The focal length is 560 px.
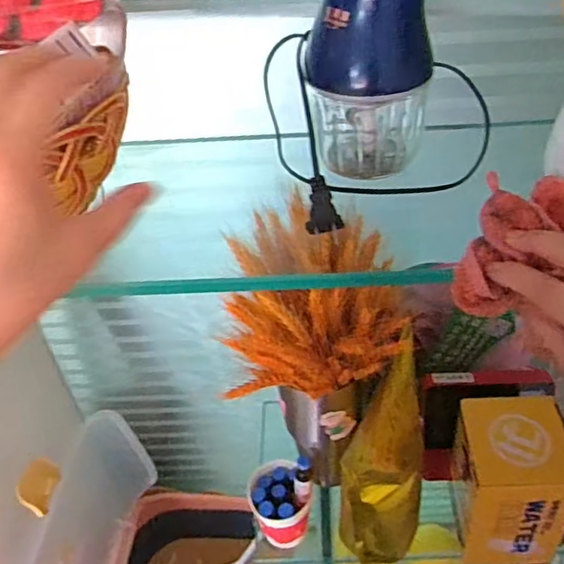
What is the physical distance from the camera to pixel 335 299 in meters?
0.52

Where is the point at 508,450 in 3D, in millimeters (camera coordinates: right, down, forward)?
(218, 160, 543)

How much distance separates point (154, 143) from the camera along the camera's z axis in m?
0.52

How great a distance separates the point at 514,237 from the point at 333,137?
0.533 feet

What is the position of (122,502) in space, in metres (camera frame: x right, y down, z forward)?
(-0.237, 0.326, 0.874)

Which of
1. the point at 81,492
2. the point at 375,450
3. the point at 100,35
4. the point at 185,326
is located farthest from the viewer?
the point at 81,492

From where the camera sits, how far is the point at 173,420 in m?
0.88

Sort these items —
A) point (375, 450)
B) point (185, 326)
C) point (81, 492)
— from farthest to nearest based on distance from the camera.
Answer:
1. point (81, 492)
2. point (185, 326)
3. point (375, 450)

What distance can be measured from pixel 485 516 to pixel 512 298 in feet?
1.00

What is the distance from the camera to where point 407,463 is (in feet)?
1.76

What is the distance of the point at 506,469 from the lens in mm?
536

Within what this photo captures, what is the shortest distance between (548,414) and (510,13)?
38.9 cm

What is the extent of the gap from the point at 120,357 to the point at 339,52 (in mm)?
553

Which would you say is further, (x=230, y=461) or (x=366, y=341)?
(x=230, y=461)

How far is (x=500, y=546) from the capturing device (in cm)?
59.8

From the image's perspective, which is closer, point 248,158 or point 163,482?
point 248,158

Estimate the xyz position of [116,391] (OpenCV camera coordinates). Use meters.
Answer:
(-0.236, 0.155, 0.829)

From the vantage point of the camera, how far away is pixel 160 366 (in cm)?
81.3

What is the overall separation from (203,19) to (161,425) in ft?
2.01

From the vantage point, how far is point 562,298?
0.32m

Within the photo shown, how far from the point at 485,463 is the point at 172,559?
66.8 centimetres

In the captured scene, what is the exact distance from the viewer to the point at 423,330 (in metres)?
0.68

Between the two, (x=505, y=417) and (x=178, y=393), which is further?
(x=178, y=393)
